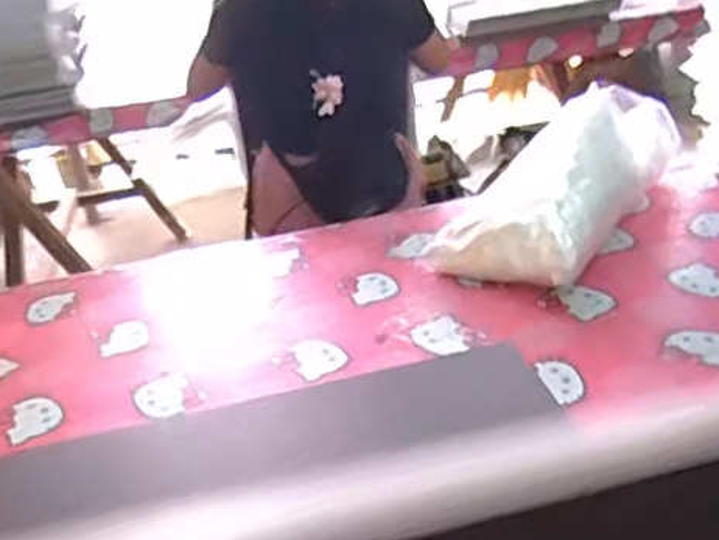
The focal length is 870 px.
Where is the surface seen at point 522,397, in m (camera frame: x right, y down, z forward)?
(0.139, 0.109, 0.750)

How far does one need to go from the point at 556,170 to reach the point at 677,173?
34.1 cm

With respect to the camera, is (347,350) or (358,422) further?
(347,350)

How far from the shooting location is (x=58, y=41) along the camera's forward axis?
77.76 inches

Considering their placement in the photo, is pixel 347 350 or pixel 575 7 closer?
pixel 347 350

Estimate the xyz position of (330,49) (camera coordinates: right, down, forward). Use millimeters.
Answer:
(-53, -408, 1594)

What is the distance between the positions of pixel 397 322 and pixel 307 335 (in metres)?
0.108

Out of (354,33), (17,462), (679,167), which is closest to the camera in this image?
(17,462)

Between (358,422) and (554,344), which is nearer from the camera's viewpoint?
(358,422)

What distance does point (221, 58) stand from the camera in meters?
1.694

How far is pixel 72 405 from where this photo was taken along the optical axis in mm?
956

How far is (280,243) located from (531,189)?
0.377 meters

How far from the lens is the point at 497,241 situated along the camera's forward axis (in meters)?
1.058

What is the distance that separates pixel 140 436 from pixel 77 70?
146.4 centimetres

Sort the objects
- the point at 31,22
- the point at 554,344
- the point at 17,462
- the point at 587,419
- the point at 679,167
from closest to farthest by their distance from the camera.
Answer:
1. the point at 17,462
2. the point at 587,419
3. the point at 554,344
4. the point at 679,167
5. the point at 31,22

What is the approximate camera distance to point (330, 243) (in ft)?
4.062

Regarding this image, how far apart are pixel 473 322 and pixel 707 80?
566 mm

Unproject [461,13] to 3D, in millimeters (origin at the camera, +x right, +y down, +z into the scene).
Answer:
(246, -619, 2088)

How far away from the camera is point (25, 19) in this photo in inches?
75.88

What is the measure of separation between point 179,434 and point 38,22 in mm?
1461

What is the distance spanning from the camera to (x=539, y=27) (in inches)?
79.96

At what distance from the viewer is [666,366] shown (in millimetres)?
899

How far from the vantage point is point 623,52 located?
2.177 m
